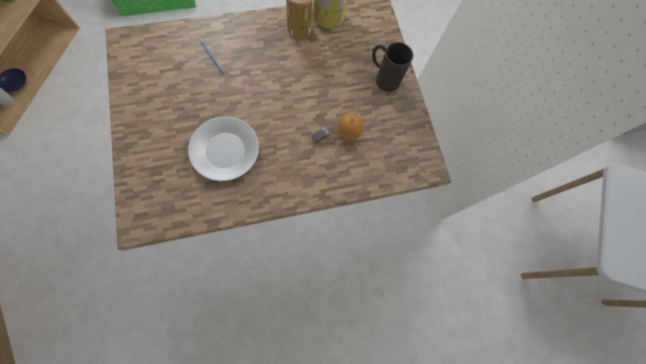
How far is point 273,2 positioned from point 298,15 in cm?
125.3

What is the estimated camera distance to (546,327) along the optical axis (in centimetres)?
154.9

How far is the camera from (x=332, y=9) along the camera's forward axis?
913 millimetres

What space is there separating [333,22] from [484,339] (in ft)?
4.632

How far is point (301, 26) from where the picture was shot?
0.920 metres

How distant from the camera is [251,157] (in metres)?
0.839

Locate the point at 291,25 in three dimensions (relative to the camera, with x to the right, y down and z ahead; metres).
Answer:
(-0.083, -0.411, 0.926)

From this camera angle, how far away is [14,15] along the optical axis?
1.539 metres

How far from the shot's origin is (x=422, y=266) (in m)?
1.593

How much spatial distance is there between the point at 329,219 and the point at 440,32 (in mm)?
1250

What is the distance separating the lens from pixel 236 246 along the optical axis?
156.4 cm

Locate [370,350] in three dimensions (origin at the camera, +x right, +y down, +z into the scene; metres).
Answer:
(0.201, 0.707, 1.475)

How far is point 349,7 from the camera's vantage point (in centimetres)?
100.9

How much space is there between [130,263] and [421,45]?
1.815 m

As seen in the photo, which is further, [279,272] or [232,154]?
[279,272]

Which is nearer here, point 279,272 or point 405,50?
point 405,50

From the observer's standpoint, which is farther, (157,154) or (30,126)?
(30,126)
